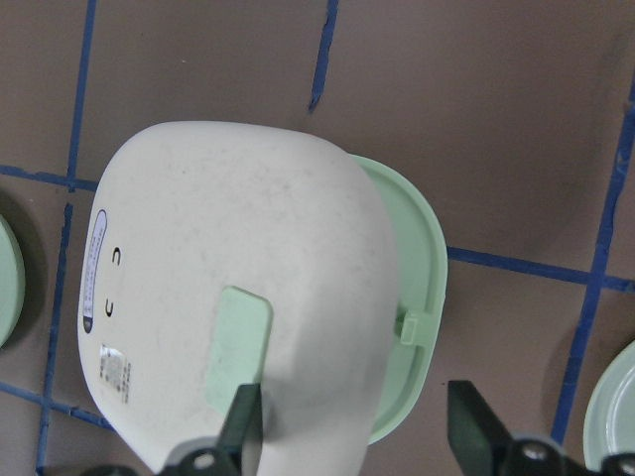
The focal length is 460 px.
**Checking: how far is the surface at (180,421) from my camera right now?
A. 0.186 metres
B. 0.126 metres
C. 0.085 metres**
A.

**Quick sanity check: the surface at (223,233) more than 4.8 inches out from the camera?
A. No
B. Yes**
B.

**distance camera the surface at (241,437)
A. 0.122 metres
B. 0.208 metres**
A.

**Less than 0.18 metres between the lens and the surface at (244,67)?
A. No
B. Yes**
A.

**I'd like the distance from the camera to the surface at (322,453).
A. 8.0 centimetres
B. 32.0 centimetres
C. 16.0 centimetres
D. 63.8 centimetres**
C.

